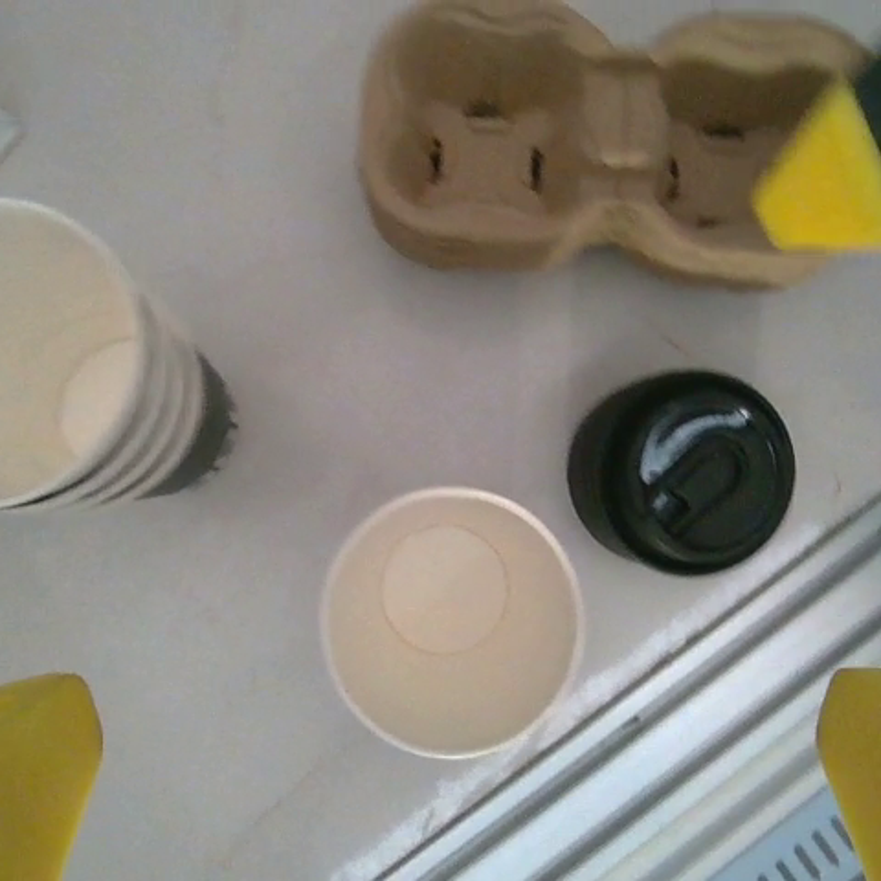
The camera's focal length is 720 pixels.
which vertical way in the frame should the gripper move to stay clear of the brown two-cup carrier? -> down
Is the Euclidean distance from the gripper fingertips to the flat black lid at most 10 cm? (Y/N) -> N
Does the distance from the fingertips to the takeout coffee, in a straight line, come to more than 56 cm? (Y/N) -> N
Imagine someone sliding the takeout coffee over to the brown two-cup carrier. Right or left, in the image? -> right
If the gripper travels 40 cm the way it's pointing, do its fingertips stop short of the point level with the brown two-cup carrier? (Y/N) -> N
